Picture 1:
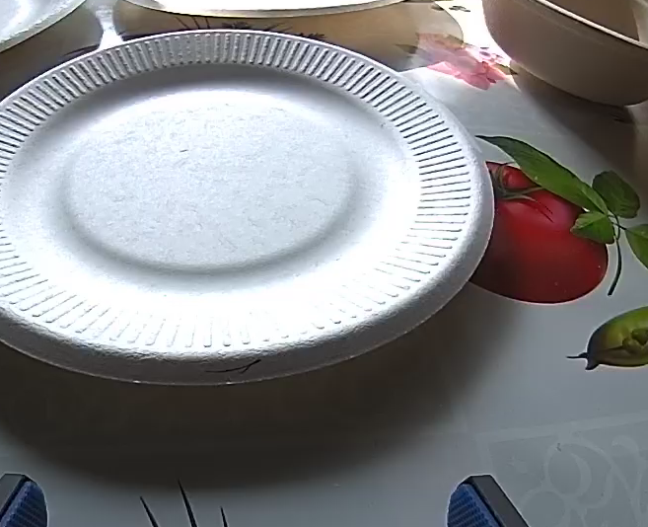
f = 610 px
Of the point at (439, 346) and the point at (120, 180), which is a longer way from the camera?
It would be the point at (120, 180).

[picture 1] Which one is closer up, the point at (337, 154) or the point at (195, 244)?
The point at (195, 244) is nearer the lens.

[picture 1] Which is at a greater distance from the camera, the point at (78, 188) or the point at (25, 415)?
My answer is the point at (78, 188).

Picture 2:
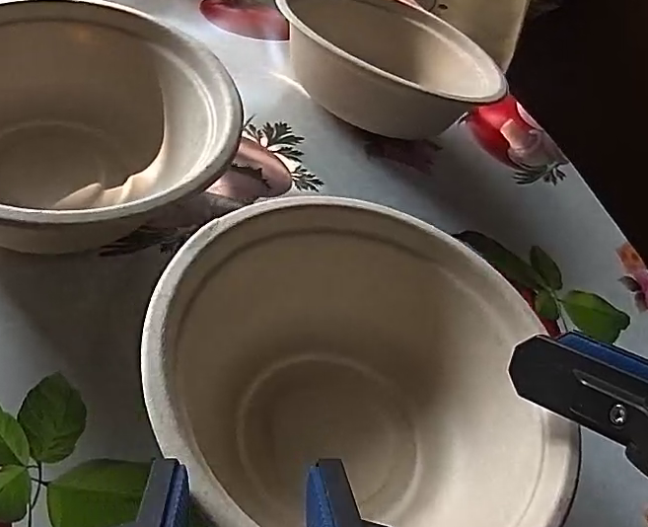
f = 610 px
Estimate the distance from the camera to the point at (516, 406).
The point at (516, 406) sits about 18.5 cm away.

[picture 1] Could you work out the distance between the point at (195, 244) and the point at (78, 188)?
Roughly 4.8 cm.

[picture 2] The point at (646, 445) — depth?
12.5 cm.

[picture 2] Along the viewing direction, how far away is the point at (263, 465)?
I'd estimate 17.8 cm.

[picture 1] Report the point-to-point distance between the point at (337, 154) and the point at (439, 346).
About 8.1 cm, straight-line.

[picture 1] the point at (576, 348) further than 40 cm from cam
no

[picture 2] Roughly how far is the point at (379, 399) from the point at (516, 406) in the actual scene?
About 4.9 cm apart.

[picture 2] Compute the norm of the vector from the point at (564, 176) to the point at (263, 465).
roughly 28.1 cm

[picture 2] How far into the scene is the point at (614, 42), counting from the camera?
Looks like 89.3 cm.

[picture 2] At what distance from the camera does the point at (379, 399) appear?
Somewhere near 20.8 cm.

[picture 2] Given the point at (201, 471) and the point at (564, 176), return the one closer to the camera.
I'd say the point at (201, 471).

